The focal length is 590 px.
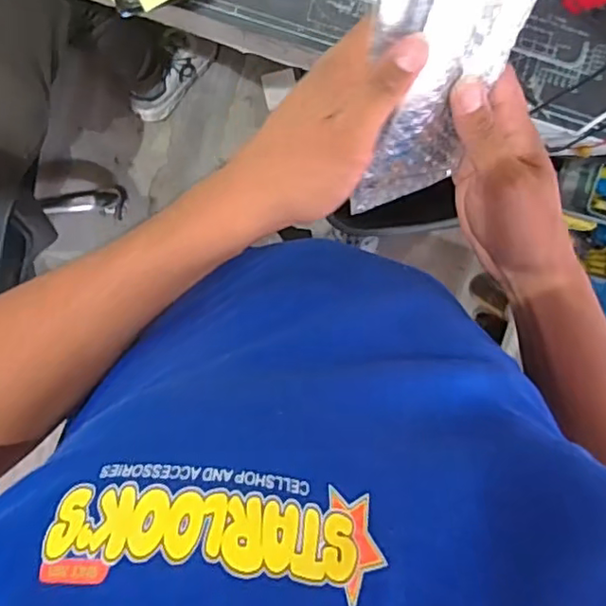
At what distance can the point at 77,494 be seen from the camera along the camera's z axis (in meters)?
0.181

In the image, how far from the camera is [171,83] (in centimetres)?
117.8

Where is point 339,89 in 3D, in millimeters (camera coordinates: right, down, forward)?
(19, -114, 301)

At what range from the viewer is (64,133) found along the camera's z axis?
4.119 feet

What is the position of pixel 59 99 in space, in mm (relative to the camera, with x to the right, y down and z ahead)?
(-534, -445, 1222)

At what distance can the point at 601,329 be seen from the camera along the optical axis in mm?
371

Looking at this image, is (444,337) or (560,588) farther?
(444,337)

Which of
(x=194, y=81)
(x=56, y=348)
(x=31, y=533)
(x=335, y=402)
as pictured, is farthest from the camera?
(x=194, y=81)

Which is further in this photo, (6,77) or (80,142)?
(80,142)

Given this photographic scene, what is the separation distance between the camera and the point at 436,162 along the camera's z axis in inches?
14.59

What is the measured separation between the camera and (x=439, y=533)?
19.0 centimetres

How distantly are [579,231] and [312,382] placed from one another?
989 millimetres

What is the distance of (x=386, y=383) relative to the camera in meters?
0.254

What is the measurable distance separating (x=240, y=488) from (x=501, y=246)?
0.235 meters

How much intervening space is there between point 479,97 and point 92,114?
1.122 metres

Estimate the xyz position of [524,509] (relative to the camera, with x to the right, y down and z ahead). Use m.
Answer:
(0.071, 0.064, 0.210)

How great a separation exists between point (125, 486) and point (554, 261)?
282 millimetres

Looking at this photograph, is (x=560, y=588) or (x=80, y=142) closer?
(x=560, y=588)

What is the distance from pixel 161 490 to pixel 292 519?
0.038 meters

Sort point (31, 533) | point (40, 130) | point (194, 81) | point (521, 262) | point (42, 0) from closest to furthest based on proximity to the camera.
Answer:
1. point (31, 533)
2. point (521, 262)
3. point (42, 0)
4. point (40, 130)
5. point (194, 81)

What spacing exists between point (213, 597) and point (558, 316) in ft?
0.921

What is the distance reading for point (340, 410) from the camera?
226mm

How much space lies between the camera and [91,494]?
18.0cm
